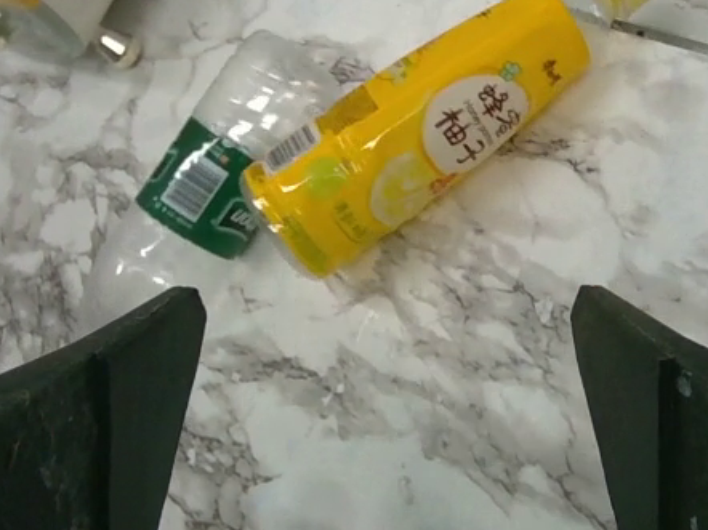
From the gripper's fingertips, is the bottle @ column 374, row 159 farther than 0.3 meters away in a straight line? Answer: No.
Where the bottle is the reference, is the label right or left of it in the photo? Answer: Left.
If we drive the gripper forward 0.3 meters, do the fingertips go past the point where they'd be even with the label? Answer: Yes.
